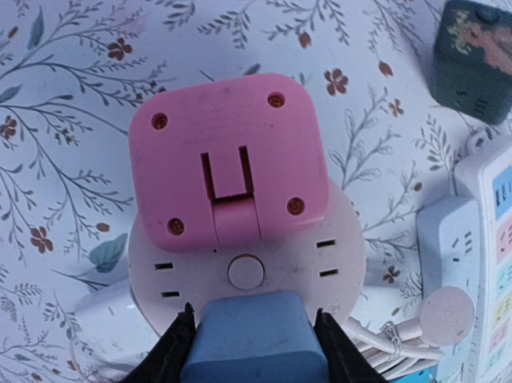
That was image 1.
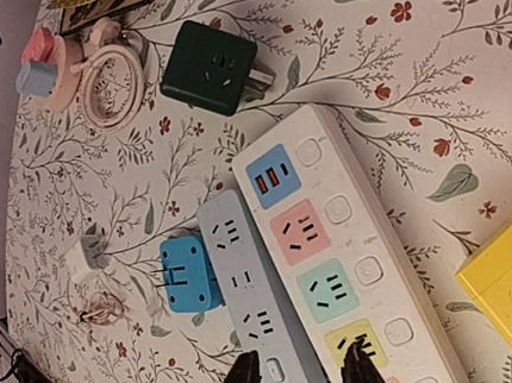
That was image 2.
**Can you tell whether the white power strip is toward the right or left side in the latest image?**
Right

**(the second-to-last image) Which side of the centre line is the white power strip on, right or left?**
Right

